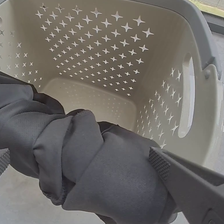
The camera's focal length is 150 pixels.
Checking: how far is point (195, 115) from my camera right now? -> 15.2 cm
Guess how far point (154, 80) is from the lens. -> 31.4 cm
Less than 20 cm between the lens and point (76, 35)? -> Nope
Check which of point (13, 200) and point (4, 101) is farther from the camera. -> Point (13, 200)
